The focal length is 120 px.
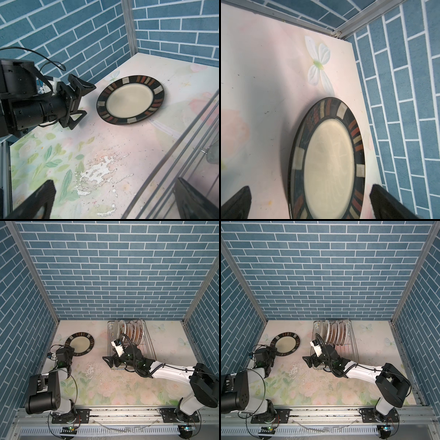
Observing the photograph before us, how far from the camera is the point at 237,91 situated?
0.110 metres

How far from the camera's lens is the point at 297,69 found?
0.628 ft

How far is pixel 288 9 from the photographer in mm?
255

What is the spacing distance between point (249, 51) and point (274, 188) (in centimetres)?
14.6

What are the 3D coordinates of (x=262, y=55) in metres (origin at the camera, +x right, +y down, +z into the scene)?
(-0.083, -0.061, 0.142)

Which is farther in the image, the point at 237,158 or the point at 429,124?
the point at 429,124

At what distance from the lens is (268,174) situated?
0.121 meters

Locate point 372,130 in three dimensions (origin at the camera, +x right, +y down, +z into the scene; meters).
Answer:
(0.154, 0.076, 0.490)

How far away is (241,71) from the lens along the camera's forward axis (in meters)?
0.117

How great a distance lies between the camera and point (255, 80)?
0.421ft

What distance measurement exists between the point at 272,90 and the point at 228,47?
0.057 m

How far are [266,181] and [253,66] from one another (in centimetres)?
12.0

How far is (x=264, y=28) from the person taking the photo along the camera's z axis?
0.152 m

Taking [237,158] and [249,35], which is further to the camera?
[249,35]

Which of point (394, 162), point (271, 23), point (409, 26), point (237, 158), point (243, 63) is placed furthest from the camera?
point (394, 162)

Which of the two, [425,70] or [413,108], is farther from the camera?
[413,108]

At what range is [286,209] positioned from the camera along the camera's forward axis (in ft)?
0.430

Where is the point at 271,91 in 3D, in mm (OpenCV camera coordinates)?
(-73, -20, 143)

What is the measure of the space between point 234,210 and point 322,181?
146 millimetres

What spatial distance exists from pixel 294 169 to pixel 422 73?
415 mm

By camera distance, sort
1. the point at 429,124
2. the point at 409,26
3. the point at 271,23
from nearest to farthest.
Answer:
the point at 271,23 → the point at 409,26 → the point at 429,124

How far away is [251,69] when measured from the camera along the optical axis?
12.7 cm

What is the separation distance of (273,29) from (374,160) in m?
0.457
